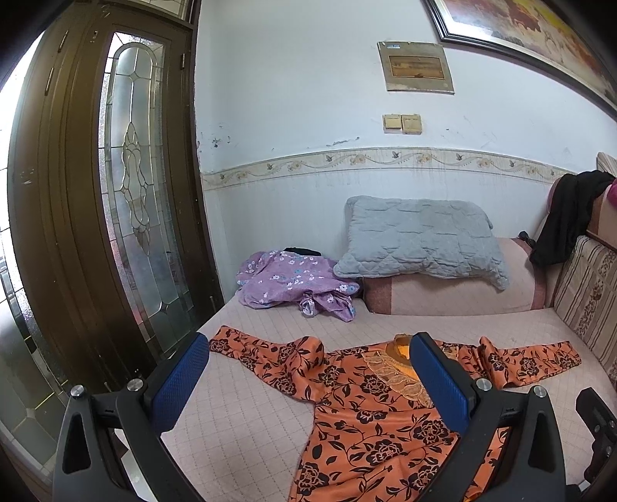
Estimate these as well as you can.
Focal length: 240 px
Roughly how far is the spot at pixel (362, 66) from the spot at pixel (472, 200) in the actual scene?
81.0 centimeters
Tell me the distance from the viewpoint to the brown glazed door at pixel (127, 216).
76.1 centimeters
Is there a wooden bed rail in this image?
no
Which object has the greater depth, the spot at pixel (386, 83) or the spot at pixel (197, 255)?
the spot at pixel (197, 255)
